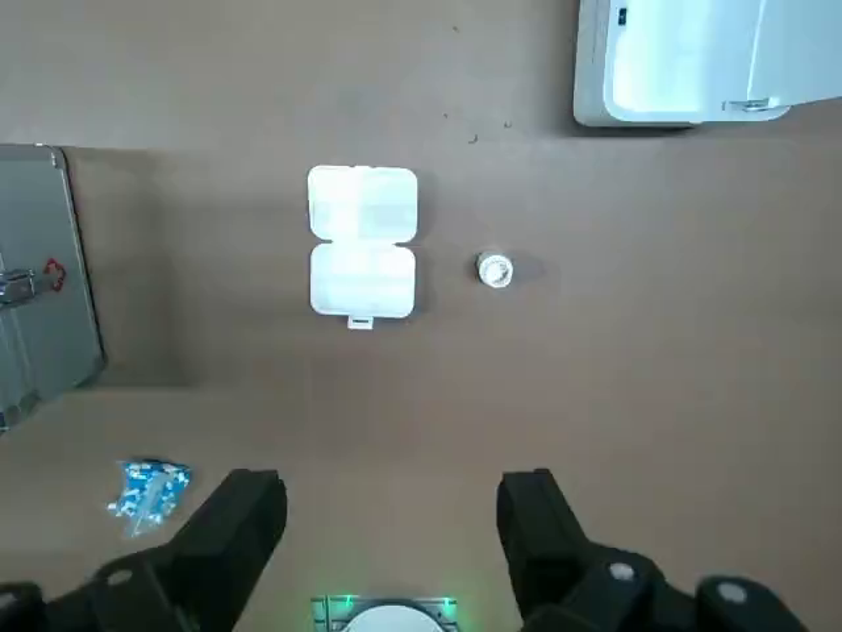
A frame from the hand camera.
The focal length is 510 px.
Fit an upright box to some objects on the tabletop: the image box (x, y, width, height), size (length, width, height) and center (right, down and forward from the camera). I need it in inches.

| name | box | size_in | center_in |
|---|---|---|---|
| white plastic box | [308, 166, 109, 163] | [6.4, 4.3, 0.9] | [-2.4, -2.8, 21.1] |

